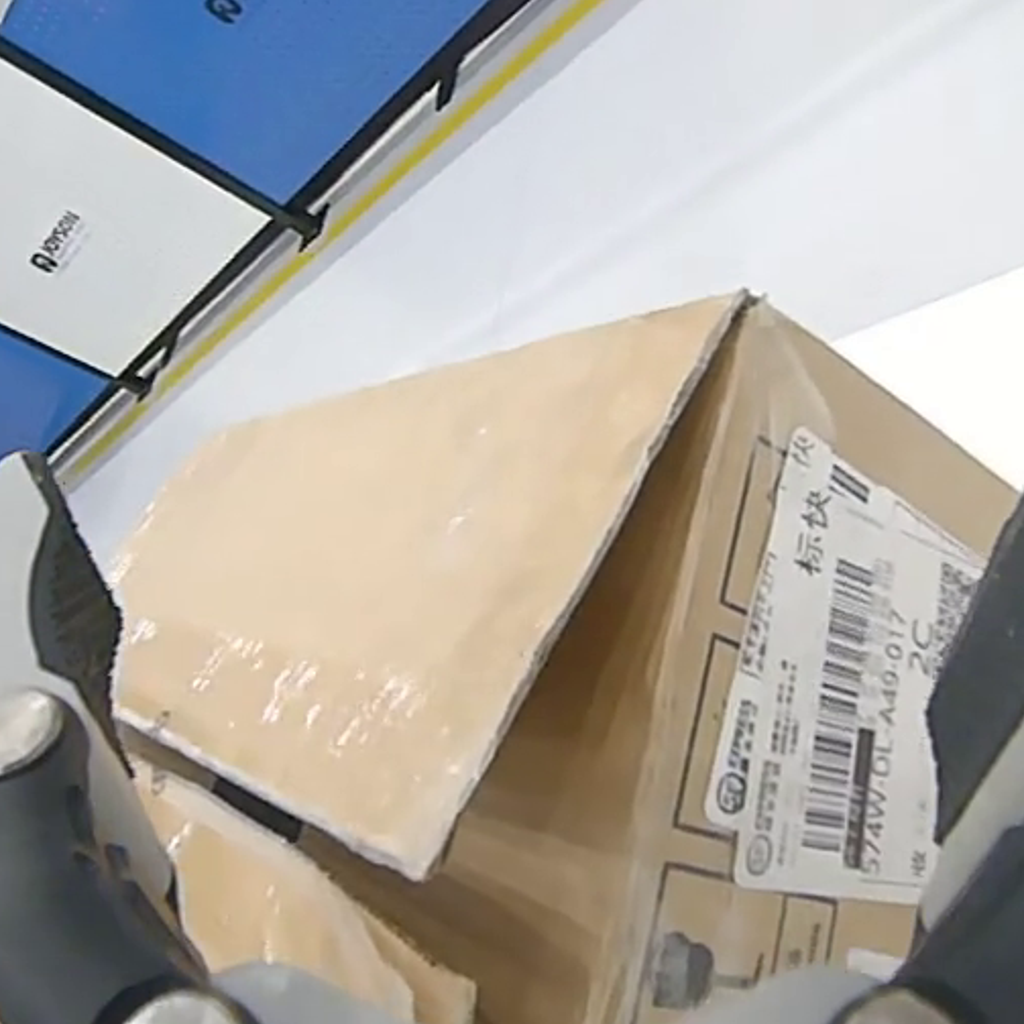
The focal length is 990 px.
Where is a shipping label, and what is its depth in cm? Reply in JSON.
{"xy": [845, 703], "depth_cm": 19.6}
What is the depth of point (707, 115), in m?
1.675
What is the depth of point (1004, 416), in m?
0.323
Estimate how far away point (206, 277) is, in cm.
332.3
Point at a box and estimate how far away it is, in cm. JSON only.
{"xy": [575, 664], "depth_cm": 18.9}
